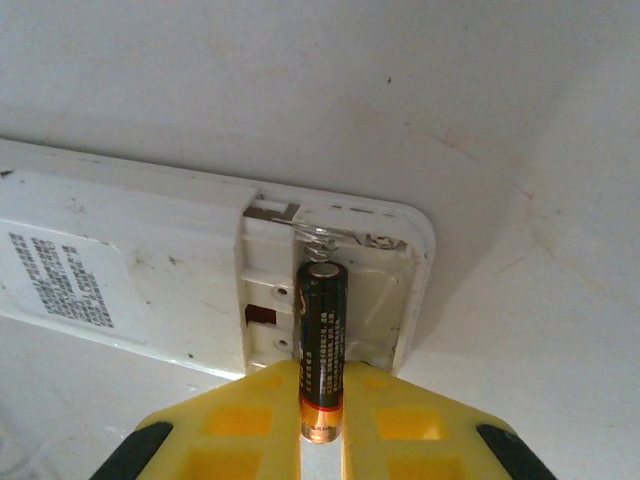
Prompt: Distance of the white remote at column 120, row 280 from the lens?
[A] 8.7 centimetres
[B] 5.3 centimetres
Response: [A] 8.7 centimetres

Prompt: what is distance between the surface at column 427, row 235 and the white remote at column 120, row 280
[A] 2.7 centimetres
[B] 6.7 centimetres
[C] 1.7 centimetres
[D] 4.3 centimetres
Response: [B] 6.7 centimetres

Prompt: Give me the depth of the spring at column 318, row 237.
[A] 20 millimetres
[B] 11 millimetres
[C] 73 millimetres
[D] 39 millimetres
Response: [C] 73 millimetres

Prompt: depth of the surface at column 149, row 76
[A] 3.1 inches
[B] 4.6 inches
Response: [A] 3.1 inches

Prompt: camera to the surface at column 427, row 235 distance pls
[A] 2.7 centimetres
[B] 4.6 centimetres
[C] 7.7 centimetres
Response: [C] 7.7 centimetres

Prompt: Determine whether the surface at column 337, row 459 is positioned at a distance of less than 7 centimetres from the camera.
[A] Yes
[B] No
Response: [B] No

